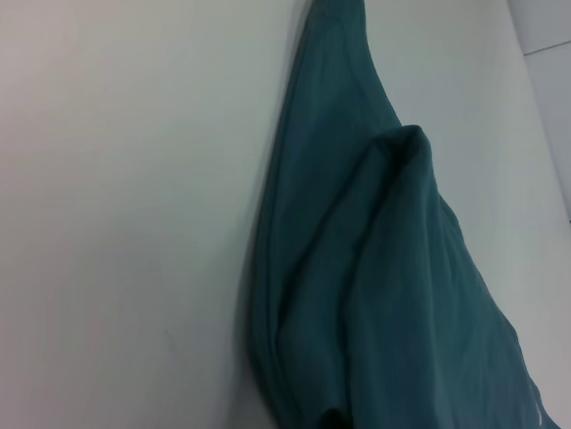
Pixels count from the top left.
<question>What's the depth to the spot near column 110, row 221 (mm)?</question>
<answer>137</answer>
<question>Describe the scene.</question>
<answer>A piece of dark teal cloth lies loosely folded on a plain, pale surface. The cloth has a raised fold and runs from the top of the view down to the bottom right. A thin dark line crosses the pale area in the upper right corner.</answer>
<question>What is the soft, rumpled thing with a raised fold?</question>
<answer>It is a piece of cloth, possibly a garment.</answer>
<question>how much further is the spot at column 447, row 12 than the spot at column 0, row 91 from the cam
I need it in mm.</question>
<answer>376</answer>
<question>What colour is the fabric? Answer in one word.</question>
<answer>Teal</answer>
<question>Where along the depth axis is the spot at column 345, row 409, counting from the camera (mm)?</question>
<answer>188</answer>
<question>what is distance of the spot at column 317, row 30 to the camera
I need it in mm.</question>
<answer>245</answer>
